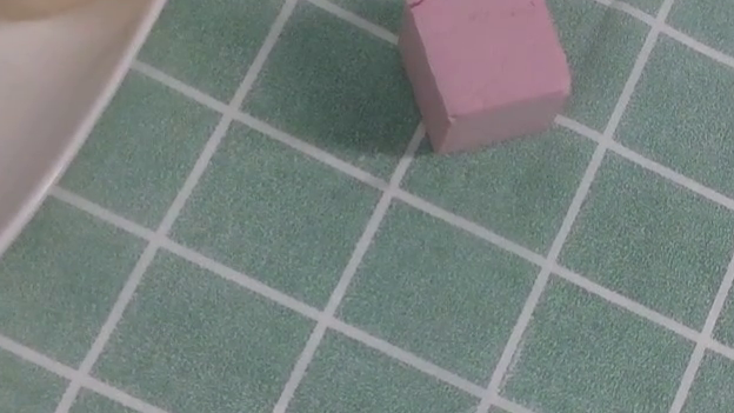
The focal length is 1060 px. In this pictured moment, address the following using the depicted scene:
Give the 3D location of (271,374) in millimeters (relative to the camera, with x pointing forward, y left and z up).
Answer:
(282, 25, -44)

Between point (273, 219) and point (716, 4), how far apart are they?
144mm

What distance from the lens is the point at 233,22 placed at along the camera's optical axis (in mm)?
305

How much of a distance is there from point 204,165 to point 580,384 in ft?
0.39

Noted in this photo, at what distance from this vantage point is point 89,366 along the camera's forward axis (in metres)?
0.28

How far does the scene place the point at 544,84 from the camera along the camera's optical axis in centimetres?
26.4

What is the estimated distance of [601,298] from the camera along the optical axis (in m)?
0.29

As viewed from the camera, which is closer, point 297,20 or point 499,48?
point 499,48

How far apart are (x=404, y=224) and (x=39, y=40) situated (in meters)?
0.11

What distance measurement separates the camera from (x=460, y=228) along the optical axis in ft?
0.96

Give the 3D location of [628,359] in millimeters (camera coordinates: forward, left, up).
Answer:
(284, -71, -42)

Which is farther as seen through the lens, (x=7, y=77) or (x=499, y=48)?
(x=7, y=77)

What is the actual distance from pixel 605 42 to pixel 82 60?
14.4cm

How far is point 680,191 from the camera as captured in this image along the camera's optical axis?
29.5 centimetres

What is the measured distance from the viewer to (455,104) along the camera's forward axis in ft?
0.86

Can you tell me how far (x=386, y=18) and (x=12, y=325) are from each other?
0.422 feet

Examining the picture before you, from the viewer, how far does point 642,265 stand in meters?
0.29

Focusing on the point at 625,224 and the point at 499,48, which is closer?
the point at 499,48

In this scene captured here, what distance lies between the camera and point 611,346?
0.28 m

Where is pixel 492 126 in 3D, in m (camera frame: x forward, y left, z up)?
(0.279, -0.033, 0.021)

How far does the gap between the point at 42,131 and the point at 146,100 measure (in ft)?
0.09
